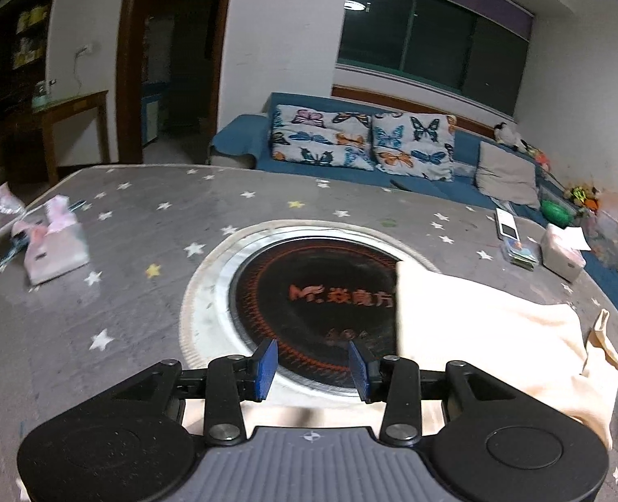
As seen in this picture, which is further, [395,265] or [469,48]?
[469,48]

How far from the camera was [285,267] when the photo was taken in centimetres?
35.0

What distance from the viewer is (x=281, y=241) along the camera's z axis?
0.390 meters

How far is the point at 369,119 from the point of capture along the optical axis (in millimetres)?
1834

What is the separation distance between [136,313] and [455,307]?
33.9 centimetres

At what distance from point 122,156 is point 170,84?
1586mm

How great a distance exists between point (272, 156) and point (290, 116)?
1.128 ft

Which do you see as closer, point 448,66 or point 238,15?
point 238,15

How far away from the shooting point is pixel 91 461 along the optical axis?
0.122 feet

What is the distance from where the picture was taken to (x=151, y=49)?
9.103 ft

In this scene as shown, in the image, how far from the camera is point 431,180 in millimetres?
1845

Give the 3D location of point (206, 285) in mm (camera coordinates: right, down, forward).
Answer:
(-107, 35, 303)

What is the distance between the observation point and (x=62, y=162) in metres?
1.918

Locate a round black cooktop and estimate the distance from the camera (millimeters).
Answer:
[312, 299], 311 millimeters

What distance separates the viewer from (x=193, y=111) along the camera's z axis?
317.1 centimetres

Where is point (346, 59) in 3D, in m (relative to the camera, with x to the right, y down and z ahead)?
(0.328, -1.730, 2.319)

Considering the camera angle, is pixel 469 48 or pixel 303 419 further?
pixel 469 48

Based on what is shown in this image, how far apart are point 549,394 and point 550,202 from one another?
229.7 cm
